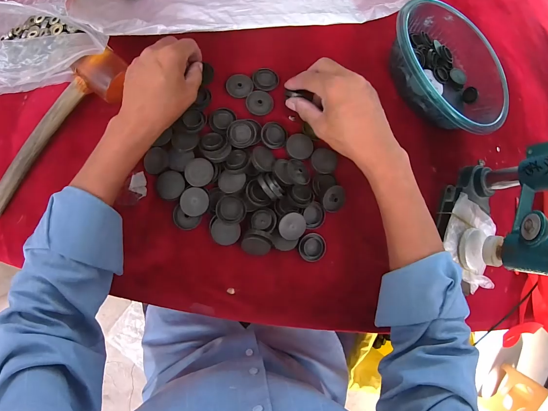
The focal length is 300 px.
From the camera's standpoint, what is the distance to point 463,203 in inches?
14.22

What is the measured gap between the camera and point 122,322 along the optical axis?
932 mm

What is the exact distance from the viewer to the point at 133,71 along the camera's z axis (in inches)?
10.73

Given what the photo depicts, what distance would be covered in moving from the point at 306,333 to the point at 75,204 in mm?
436

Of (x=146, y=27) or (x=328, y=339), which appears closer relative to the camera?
(x=146, y=27)

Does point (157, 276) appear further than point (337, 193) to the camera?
No

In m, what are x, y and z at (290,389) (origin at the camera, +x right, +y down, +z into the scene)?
(0.024, 0.207, 0.294)

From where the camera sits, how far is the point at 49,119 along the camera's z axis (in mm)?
283

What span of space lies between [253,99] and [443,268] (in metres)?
0.295

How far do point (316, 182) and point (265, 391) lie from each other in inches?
10.01

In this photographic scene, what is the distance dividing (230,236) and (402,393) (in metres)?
0.267

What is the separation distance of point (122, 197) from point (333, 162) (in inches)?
10.28

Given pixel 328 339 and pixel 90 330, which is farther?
pixel 328 339

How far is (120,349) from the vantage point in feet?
3.005

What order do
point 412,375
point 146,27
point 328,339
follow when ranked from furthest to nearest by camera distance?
point 328,339
point 146,27
point 412,375

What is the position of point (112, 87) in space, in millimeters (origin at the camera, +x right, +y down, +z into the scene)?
(-182, -141, 292)

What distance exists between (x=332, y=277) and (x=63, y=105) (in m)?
0.401

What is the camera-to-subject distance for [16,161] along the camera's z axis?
10.88 inches

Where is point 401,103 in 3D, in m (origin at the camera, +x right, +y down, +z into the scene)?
(0.190, -0.149, 0.392)

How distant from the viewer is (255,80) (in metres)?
0.360

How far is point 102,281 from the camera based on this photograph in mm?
269

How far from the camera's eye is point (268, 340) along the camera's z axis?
1.479ft

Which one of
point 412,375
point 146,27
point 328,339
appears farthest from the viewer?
point 328,339
